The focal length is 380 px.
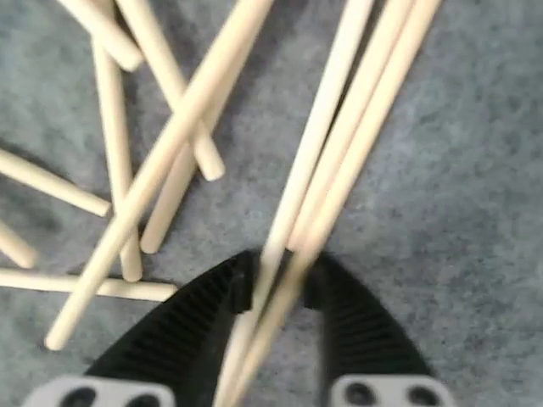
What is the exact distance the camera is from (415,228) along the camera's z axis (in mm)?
127

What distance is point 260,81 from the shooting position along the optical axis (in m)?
0.11

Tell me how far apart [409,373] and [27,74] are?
12.6 cm

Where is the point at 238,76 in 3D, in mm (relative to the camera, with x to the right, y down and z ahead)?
(-8, -36, 110)

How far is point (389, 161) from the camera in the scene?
118 millimetres

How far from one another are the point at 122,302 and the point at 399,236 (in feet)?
0.33

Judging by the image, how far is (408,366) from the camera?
84 mm

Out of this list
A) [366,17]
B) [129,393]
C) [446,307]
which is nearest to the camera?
[129,393]

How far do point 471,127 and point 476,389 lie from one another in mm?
110

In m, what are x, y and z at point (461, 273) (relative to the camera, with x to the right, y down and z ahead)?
(0.067, 0.025, 0.134)

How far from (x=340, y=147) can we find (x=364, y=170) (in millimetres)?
12

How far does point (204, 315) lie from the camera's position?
0.10 m

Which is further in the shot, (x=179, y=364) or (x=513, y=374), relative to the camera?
(x=513, y=374)

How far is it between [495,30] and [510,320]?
0.10m

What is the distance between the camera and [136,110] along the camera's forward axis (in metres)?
0.12

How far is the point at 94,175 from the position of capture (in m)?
0.12

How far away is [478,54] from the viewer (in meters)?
0.10

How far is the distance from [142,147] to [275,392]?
10.9cm

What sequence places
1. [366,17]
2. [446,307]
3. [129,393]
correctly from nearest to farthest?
[129,393] < [366,17] < [446,307]

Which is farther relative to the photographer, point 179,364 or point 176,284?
point 176,284

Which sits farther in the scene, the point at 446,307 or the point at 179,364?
the point at 446,307

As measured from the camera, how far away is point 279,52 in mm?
107

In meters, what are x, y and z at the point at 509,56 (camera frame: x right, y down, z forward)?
(0.066, -0.040, 0.105)
